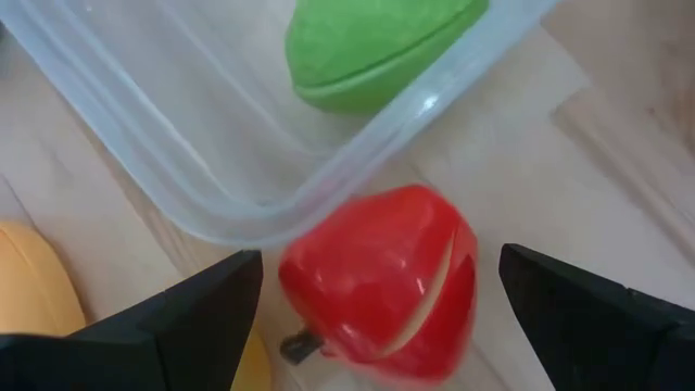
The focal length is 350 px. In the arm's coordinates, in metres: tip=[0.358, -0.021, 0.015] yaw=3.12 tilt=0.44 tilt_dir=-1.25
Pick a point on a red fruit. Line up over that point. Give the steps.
Red fruit: at (380, 282)
Spot straight below the gripper: (383, 258)
Offset right in the image ≈ 0.000 m
Offset up in the image ≈ -0.004 m
Image right, in the arm's axes = (cos(yaw), sin(yaw)) = (cos(3.12), sin(3.12)) = (-1.000, 0.022)
Image up, in the arm's axes = (-sin(yaw), cos(yaw)) = (-0.022, -1.000)
Move = offset right * image right + offset up * image up = 0.000 * (-1.000, 0.022) + (-0.004) * (-0.022, -1.000) = (0.000, 0.004) m
Goal = tip + move = (0.358, -0.021) + (0.000, 0.004) = (0.358, -0.017) m
Distance to move = sqrt(0.000^2 + 0.004^2) = 0.004 m
Lined up to begin with (within 0.02 m)? 0.004 < 0.02, so yes
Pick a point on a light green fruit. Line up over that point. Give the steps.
Light green fruit: at (375, 43)
Spot straight below the gripper: (383, 258)
Offset right in the image ≈ -0.001 m
Offset up in the image ≈ 0.059 m
Image right, in the arm's axes = (cos(yaw), sin(yaw)) = (cos(3.12), sin(3.12)) = (-1.000, 0.022)
Image up, in the arm's axes = (-sin(yaw), cos(yaw)) = (-0.022, -1.000)
Move = offset right * image right + offset up * image up = -0.001 * (-1.000, 0.022) + 0.059 * (-0.022, -1.000) = (0.000, -0.059) m
Goal = tip + move = (0.358, -0.021) + (0.000, -0.059) = (0.358, -0.080) m
Distance to move = sqrt(0.000^2 + (-0.059)^2) = 0.059 m
Lined up to begin with (within 0.02 m)? 0.059 >= 0.02, so no
